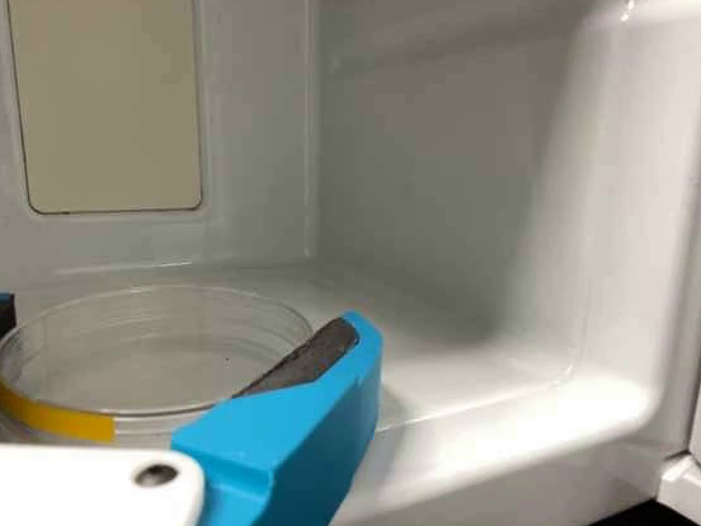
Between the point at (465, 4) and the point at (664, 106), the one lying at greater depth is the point at (465, 4).
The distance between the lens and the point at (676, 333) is 18.9 cm.
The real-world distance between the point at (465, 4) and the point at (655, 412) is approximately 18.2 cm.
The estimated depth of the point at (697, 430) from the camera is 19.1 cm.
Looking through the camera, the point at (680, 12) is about 17.4 cm away.
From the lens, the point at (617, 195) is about 19.9 cm away.
